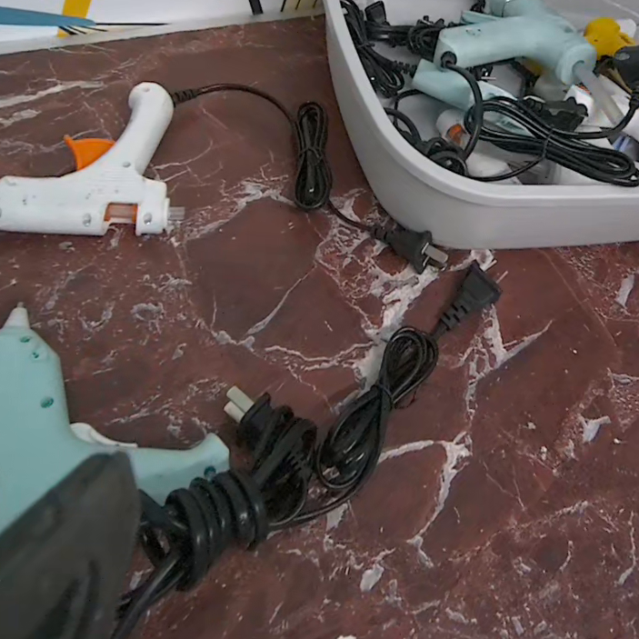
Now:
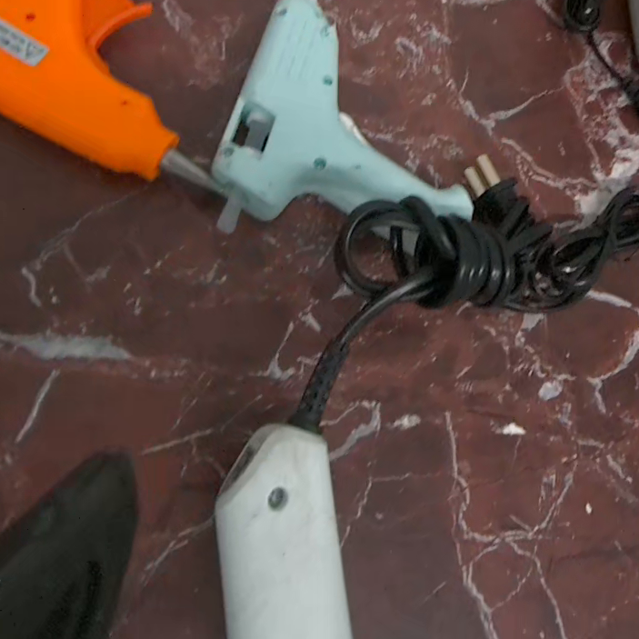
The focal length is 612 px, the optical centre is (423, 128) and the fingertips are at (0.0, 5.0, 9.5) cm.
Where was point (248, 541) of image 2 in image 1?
out of view
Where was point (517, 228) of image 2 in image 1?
[270, 447]
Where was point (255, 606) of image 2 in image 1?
out of view
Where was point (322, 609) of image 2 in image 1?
out of view
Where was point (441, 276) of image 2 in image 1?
[185, 555]
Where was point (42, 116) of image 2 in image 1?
out of view
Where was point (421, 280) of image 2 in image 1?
[167, 570]
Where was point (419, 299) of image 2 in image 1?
[175, 587]
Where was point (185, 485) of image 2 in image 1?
out of view
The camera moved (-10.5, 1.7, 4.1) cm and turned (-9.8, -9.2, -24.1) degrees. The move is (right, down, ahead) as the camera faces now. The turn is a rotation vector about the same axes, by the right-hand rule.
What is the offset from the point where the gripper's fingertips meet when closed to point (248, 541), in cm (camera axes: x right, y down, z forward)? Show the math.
Same point in image 1: out of view, so can't triangulate
Estimated depth ≈ 18.0 cm
Right of the camera ≈ -5.2 cm
Down from the camera ≈ 11.4 cm
Offset = (right, down, depth) − fingertips = (-5.2, 11.4, 18.0) − (0.0, 5.0, 9.5) = (-5.2, 6.4, 8.5) cm
Between the fingers? no
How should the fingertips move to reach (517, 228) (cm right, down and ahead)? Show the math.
Same point in image 1: (270, 447)
Lens distortion: small
Without the rotation = (270, 447) rotated by (9.8, 9.2, 24.1) degrees = (291, 257)
Parallax in x = 291 − 517 = -226 px
Pixels from centre = 291 − 423 = -132 px
Depth = (focal length × move right − pixels from centre × move ahead) ÷ parallax = (612 × (-10.5) − (-132) × 4.1) ÷ (-226) = (-6426 − (-541.2)) ÷ (-226) = -5884.8 ÷ (-226) = 26.0 cm
Right of the camera ≈ 4.0 cm
Down from the camera ≈ 4.0 cm
Offset = (right, down, depth) − fingertips = (4.0, 4.0, 26.0) − (0.0, 5.0, 9.5) = (4.0, -1.0, 16.5) cm
Between the fingers? no
